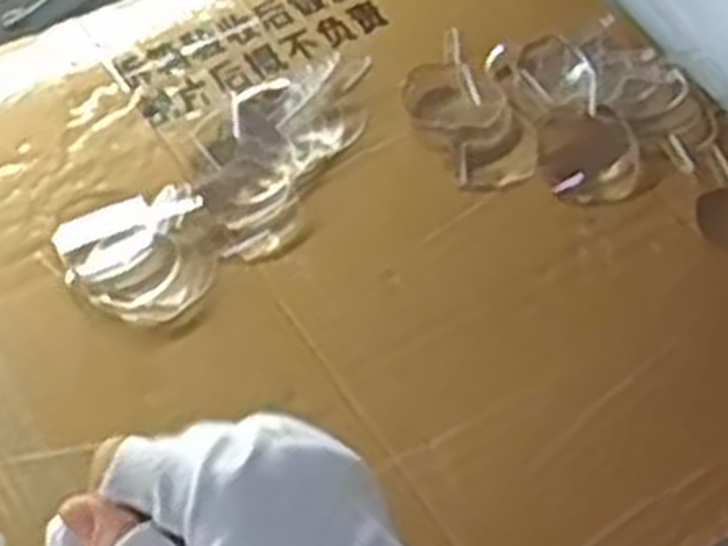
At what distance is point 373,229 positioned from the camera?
2.079 ft

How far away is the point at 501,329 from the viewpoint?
0.613m

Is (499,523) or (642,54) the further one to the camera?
(642,54)

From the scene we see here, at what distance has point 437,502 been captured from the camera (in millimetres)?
555

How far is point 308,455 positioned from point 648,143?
321 mm

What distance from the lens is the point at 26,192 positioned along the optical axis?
2.063 ft

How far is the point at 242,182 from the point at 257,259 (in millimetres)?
43

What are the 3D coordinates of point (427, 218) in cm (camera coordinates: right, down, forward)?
(3.1, -2.7, 64.0)

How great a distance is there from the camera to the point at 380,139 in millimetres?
667

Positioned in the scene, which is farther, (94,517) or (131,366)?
(131,366)

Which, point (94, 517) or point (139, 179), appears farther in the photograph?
point (139, 179)

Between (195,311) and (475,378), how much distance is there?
13.2 centimetres

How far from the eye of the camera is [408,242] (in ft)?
2.074

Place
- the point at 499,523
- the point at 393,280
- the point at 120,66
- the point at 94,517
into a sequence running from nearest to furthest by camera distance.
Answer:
the point at 94,517 < the point at 499,523 < the point at 393,280 < the point at 120,66

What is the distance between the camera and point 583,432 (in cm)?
58.5

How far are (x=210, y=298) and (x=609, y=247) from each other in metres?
0.197

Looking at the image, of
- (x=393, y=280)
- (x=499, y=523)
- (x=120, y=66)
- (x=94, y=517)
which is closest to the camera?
(x=94, y=517)

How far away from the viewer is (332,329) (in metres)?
0.601

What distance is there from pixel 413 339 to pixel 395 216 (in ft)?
0.228

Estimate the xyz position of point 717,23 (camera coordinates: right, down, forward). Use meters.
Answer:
(0.196, -0.139, 0.725)

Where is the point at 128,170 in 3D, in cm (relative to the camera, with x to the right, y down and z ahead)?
(-11.8, -5.1, 63.9)

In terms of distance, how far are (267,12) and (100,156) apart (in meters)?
0.136

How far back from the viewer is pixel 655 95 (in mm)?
682
